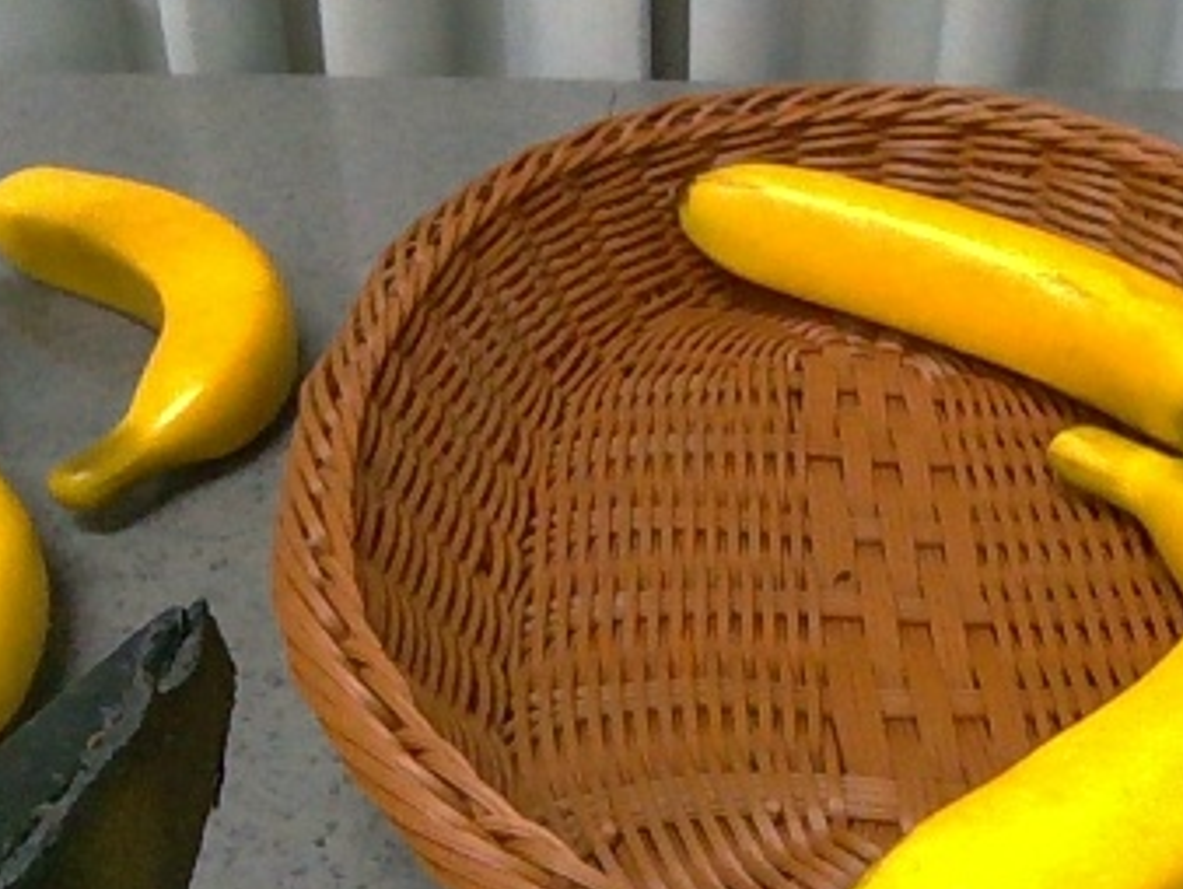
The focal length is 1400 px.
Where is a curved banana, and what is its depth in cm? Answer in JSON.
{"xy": [1006, 292], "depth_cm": 37.3}
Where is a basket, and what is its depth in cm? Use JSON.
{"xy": [680, 572], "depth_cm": 32.5}
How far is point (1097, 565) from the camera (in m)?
0.330
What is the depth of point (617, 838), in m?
0.261
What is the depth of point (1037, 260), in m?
0.373
